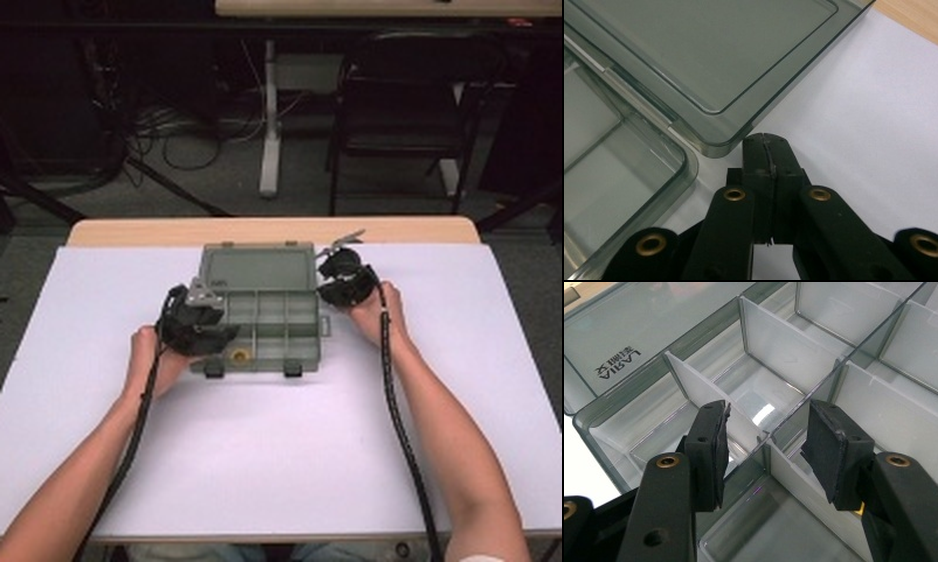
range to the spot at pixel (825, 180) - 4.5 inches.
farther from lens, the spot at pixel (846, 92) or the spot at pixel (579, 140) - The spot at pixel (846, 92).
the spot at pixel (606, 237) camera range - 3.8 inches.
the spot at pixel (601, 75)/the spot at pixel (921, 66) farther from lens - The spot at pixel (921, 66).
measured depth of the spot at pixel (568, 108) - 3.3 inches.
dist the spot at pixel (921, 66) to the spot at pixel (601, 75) - 6.1 inches.
distance the spot at pixel (606, 237) to the spot at pixel (846, 92) - 5.0 inches.
